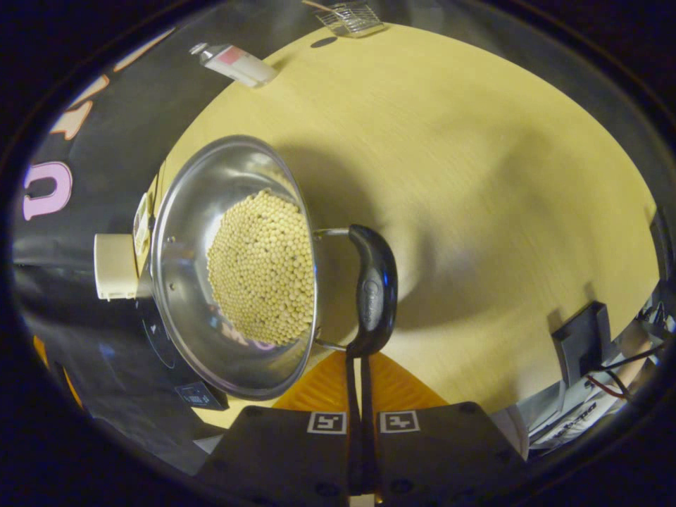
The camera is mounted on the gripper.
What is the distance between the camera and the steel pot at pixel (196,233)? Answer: about 25.5 cm
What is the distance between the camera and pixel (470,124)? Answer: about 14.2 cm
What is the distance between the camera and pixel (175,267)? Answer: about 24.1 cm
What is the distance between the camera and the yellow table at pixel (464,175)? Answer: about 14.7 cm
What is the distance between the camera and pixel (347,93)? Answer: about 19.9 cm
